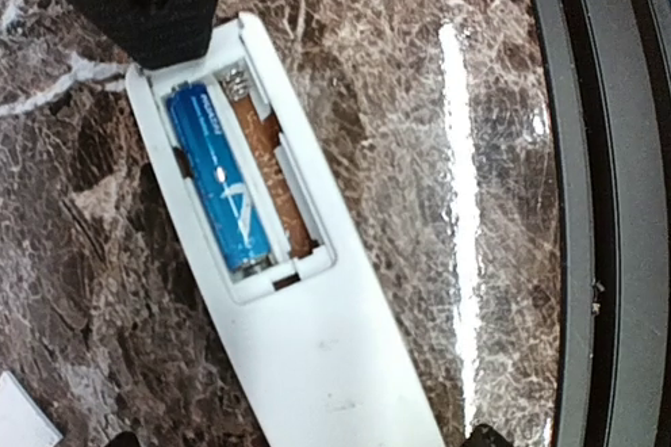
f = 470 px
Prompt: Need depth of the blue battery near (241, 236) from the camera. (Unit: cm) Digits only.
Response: 9.6

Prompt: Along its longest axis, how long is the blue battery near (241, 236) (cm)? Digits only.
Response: 4.2

